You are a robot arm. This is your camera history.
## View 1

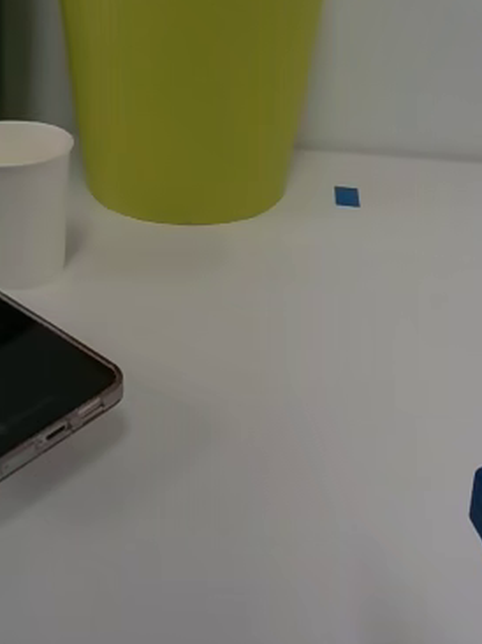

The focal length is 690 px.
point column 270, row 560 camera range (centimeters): 26.3
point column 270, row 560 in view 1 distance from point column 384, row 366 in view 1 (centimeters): 14.0
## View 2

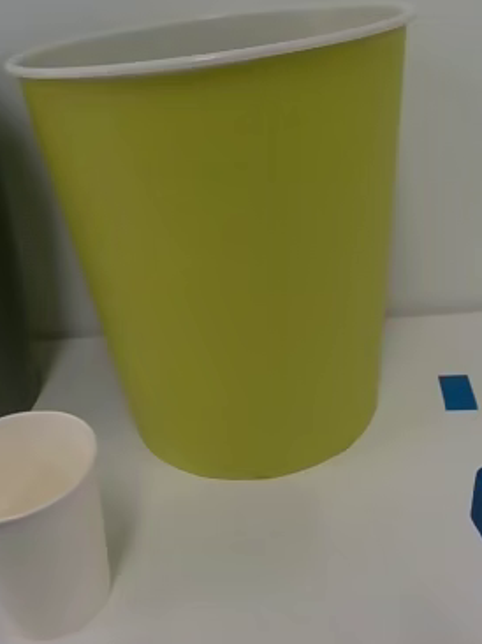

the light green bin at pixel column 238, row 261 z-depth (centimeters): 31.7
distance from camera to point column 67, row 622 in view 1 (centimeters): 23.5
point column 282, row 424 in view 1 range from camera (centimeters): 32.5
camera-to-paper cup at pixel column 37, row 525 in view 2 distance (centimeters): 26.9
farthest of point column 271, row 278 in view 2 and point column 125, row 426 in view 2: point column 125, row 426 in view 2
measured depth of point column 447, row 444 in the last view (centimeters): 40.0
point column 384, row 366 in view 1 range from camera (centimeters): 36.8
